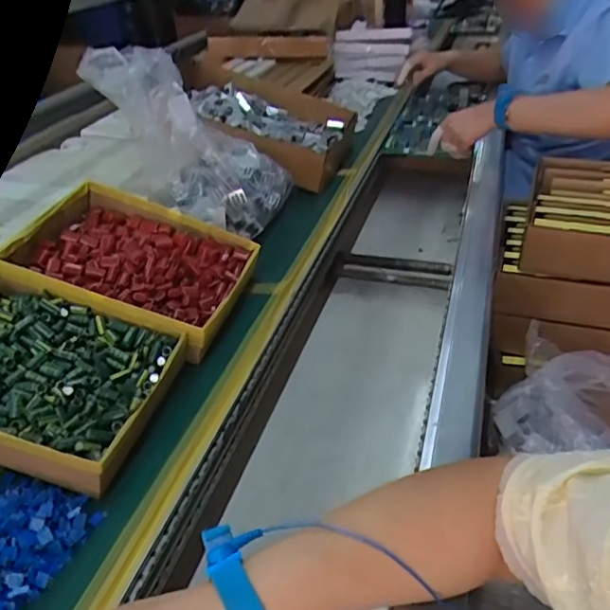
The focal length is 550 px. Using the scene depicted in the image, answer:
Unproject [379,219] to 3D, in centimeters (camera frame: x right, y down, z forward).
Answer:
(14.7, -17.0, 108.8)

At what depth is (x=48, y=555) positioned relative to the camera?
41.7 centimetres

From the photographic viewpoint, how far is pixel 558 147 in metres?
1.102

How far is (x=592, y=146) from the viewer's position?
1.059 m

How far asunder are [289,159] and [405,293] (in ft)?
0.963

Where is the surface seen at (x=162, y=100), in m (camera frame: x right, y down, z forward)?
(-0.186, -0.266, 0.717)

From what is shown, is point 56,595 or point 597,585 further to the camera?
point 56,595

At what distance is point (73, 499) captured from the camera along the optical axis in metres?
0.460

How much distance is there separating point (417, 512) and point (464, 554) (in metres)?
0.038

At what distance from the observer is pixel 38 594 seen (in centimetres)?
40.1

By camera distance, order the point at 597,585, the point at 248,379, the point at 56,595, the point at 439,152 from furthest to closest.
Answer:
the point at 439,152
the point at 248,379
the point at 56,595
the point at 597,585

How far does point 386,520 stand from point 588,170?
0.689 m

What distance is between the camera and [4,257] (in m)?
0.578

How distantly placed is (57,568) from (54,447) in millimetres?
90

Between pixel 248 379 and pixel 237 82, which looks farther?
pixel 237 82

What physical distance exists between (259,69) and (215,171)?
0.620 meters

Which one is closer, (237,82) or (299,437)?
(299,437)

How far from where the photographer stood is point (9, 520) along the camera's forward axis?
1.391 ft

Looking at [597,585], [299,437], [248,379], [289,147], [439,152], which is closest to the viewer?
[597,585]

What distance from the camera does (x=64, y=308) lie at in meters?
0.570

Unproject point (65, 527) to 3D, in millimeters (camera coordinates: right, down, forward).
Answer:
(-188, 175, 433)

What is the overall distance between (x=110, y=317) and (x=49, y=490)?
0.183 metres

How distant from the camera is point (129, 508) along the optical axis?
1.496 ft
